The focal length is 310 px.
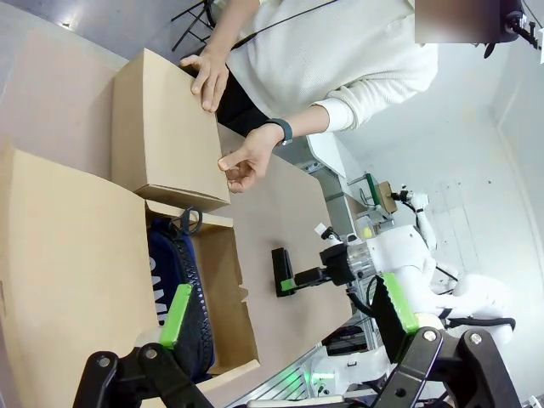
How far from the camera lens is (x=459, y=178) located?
2.93 metres

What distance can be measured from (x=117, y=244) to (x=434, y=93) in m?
3.08

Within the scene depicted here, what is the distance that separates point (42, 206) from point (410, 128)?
11.287 feet

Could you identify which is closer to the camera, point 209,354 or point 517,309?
point 209,354

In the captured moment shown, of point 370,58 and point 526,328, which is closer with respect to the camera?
point 370,58

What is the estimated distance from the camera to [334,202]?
2.36 metres

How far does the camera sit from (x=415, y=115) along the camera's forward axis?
2.84m

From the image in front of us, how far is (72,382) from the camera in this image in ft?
0.55

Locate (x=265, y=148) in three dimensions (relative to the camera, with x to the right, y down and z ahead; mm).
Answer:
(-12, -107, 539)

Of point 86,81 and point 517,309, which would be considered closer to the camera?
point 86,81

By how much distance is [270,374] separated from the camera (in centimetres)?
59.3

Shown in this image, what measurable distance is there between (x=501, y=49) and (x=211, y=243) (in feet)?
10.01

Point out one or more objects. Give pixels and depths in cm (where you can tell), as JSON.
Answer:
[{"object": "navy pouch", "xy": [180, 277]}, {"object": "box", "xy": [228, 284], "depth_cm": 49.3}, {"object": "stapler", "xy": [282, 270], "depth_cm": 74.1}]

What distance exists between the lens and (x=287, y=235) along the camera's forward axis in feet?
2.84

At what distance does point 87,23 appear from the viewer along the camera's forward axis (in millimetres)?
1212

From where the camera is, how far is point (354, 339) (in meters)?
2.29

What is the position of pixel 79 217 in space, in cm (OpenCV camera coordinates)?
(-17.4, 0.8, 24.1)

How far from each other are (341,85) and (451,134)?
9.987ft
